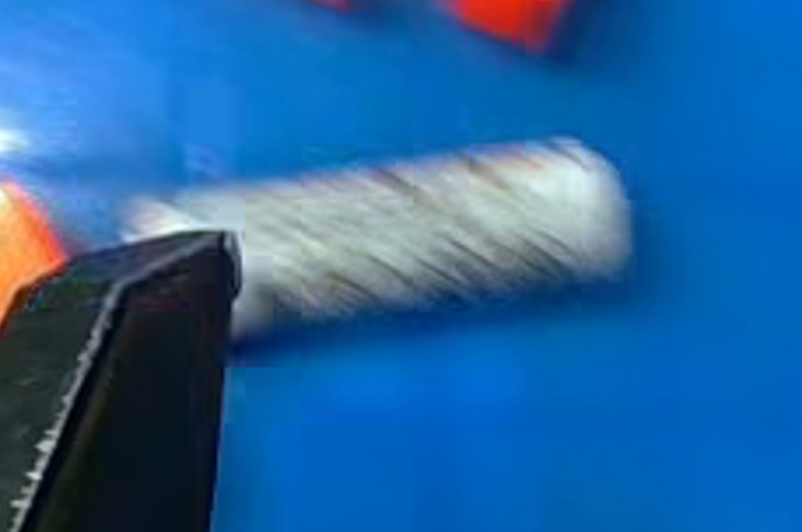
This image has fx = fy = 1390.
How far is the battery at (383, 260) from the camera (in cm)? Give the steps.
Real span ≈ 1.4 cm
Edges: (370, 168), (391, 313)
Span in the image = √((391 - 370)² + (313 - 168)²) = 147 px
Distance from the camera = focal length × real span / span in the image = 1390 × 1.4 / 147 = 13.2 cm
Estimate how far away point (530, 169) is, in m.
0.135
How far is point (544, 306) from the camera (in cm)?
14.3
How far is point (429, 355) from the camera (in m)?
0.139
